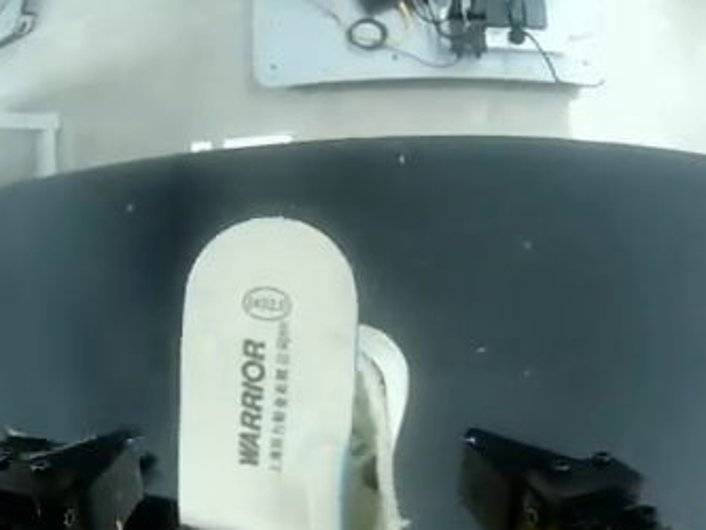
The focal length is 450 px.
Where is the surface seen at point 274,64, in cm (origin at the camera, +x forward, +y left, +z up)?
(94.9, 16.9, 46.3)

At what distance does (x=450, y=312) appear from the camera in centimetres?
29.9

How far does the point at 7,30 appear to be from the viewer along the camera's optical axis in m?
1.118

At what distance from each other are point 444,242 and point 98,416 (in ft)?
1.273

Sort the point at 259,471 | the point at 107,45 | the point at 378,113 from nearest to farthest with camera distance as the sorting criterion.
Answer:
the point at 259,471, the point at 378,113, the point at 107,45

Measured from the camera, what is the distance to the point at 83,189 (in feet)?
1.152

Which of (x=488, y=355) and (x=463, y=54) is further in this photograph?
(x=463, y=54)

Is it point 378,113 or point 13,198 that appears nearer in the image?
point 13,198

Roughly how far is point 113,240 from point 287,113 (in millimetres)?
758

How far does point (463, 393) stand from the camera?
1.006ft

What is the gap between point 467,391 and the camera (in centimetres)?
30.5

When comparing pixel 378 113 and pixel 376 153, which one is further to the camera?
pixel 378 113

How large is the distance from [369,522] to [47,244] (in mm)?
389

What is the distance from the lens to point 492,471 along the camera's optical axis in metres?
0.085

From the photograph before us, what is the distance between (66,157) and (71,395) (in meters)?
1.136

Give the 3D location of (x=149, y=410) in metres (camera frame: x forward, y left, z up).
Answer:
(0.380, 0.192, -0.139)

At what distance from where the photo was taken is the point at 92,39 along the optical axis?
44.09 inches

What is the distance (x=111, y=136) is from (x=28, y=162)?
1.300 feet

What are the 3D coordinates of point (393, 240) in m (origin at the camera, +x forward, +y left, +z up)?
(0.299, -0.027, 0.016)

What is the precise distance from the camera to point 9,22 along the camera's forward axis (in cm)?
110.9

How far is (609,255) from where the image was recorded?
0.875 feet

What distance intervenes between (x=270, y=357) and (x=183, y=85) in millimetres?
1137

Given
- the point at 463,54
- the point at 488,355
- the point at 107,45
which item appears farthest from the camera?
the point at 107,45
